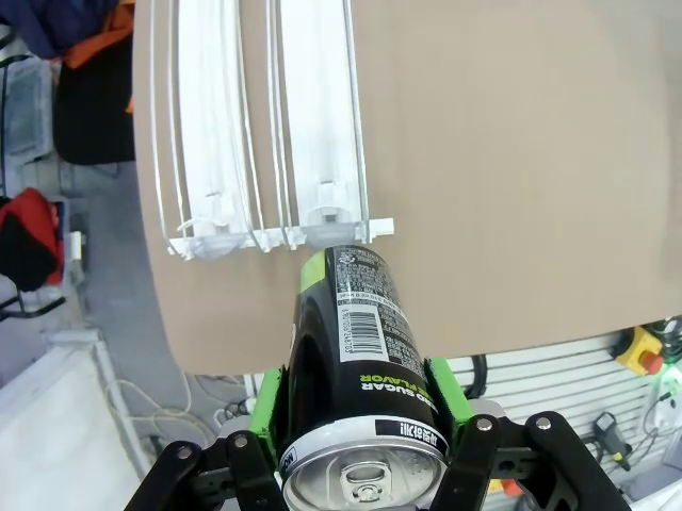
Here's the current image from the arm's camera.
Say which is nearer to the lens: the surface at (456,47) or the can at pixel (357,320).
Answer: The can at pixel (357,320), by the look of it.
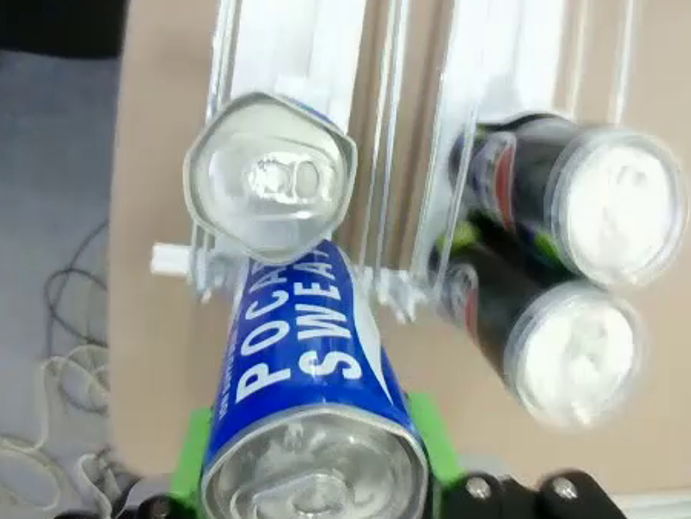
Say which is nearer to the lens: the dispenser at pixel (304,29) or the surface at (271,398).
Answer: The surface at (271,398), by the look of it.
